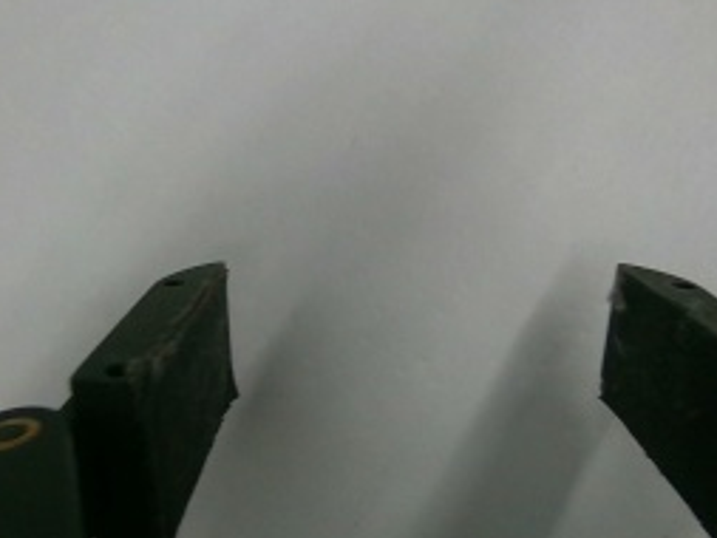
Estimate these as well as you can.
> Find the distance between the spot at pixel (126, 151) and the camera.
126 mm
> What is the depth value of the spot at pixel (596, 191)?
123 mm
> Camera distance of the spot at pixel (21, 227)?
122 mm
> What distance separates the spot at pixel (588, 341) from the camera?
115 mm
